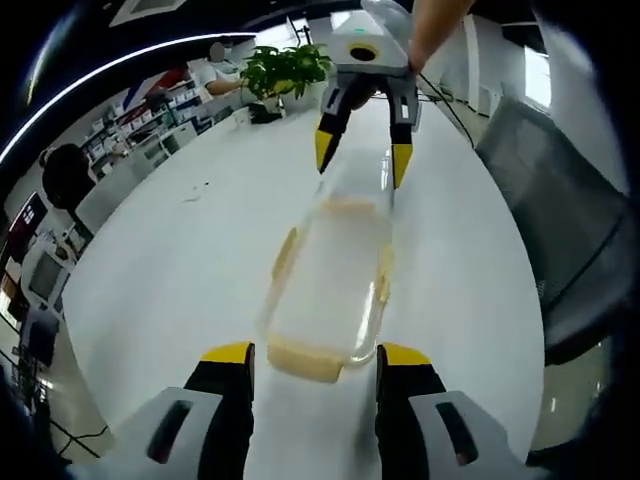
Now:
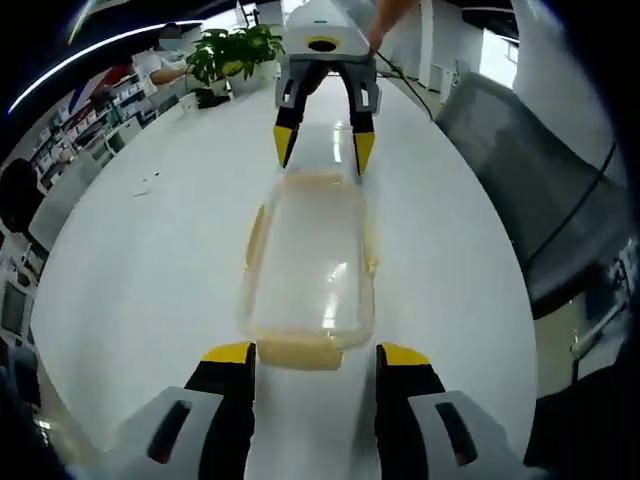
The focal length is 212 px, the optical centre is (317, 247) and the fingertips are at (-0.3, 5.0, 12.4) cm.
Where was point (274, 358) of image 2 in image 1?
[282, 365]
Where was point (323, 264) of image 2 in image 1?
[342, 290]
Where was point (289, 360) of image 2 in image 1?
[294, 369]
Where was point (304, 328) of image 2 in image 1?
[315, 343]
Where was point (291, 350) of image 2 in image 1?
[296, 360]
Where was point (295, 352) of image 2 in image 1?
[300, 362]
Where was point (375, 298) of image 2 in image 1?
[381, 326]
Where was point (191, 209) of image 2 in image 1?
[234, 221]
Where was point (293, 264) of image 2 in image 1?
[316, 285]
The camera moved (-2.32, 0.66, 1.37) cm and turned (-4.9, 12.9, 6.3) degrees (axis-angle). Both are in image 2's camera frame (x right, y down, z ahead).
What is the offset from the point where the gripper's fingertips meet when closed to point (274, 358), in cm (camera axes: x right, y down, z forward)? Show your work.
Same point in image 1: (282, 365)
Lens distortion: large, but it has little effect on this depth
Without the rotation = (282, 365) rotated by (4.9, -12.9, -6.3) degrees = (246, 354)
Shift in x = 246 - 274 = -28 px
Pixels from centre = 246 - 317 = -71 px
Depth = (focal length × move right - pixels from centre × move ahead) / shift = (212 × (-2.32) - (-71) × 1.37) / (-28) = (-491.84 - (-97.27)) / (-28) = -394.57 / (-28) = 14.1 cm
Right of the camera ≈ -3.2 cm
Down from the camera ≈ 8.3 cm
From the fingertips = (right, down, depth) - fingertips = (-3.2, 8.3, 14.1) - (-0.3, 5.0, 12.4) = (-2.9, 3.3, 1.7) cm
Would closing now pinch that exact spot? no
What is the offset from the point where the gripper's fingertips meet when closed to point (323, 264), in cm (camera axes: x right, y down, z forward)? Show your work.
Same point in image 1: (342, 290)
Lens distortion: small
Without the rotation = (342, 290) rotated by (4.9, -12.9, -6.3) degrees = (298, 271)
Shift in x = 298 - 323 = -25 px
Pixels from centre = 298 - 317 = -19 px
Depth = (focal length × move right - pixels from centre × move ahead) / shift = (212 × (-2.32) - (-19) × 1.37) / (-25) = (-491.84 - (-26.03)) / (-25) = -465.81 / (-25) = 18.6 cm
Right of the camera = (x - centre x) × depth / focal length = (323 - 317) × 18.6 / 212 = 0.5 cm
Down from the camera = (y - centre y) × depth / focal length = (264 - 247) × 18.6 / 212 = 1.5 cm
From the fingertips = (right, down, depth) - fingertips = (0.5, 1.5, 18.6) - (-0.3, 5.0, 12.4) = (0.8, -3.5, 6.2) cm
Would closing now pinch that exact spot? no
